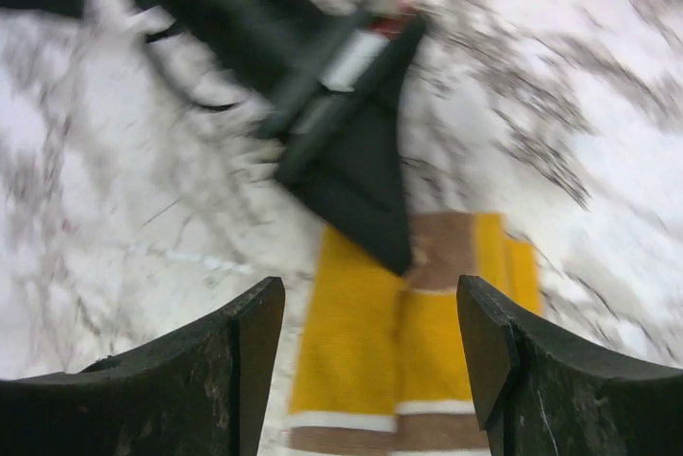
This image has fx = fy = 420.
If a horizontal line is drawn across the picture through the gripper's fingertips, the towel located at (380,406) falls below it.
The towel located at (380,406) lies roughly 0.08 m from the fingertips.
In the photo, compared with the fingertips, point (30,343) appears lower.
